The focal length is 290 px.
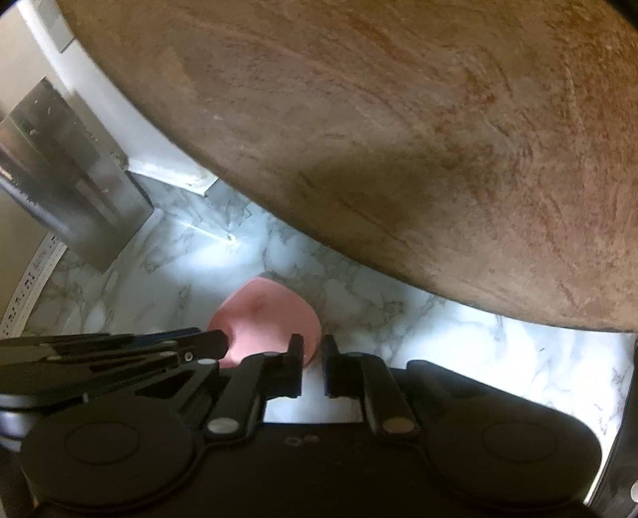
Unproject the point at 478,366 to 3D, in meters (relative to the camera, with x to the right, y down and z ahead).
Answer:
(0.102, 0.059, 0.156)

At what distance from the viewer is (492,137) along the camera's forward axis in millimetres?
67

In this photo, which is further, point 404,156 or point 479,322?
point 479,322

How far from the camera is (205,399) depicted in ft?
0.233

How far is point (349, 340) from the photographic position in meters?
0.183

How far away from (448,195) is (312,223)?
3.26 inches

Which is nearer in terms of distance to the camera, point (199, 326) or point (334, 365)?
point (334, 365)

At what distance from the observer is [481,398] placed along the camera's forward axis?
0.201 ft

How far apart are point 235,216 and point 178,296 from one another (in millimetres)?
81

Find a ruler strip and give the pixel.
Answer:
[32,279]

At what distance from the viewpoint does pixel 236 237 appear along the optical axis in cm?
24.0

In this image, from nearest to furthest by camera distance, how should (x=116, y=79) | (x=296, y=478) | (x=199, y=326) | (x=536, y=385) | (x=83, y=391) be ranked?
1. (x=296, y=478)
2. (x=83, y=391)
3. (x=116, y=79)
4. (x=536, y=385)
5. (x=199, y=326)

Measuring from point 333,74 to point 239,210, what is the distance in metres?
0.174

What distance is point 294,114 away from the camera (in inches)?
3.70

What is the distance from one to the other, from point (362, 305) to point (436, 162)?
0.120 metres

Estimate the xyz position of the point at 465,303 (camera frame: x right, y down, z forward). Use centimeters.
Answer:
(9.8, 2.1, 17.1)

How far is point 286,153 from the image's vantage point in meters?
0.116

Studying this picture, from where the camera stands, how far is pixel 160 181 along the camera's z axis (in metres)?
0.221
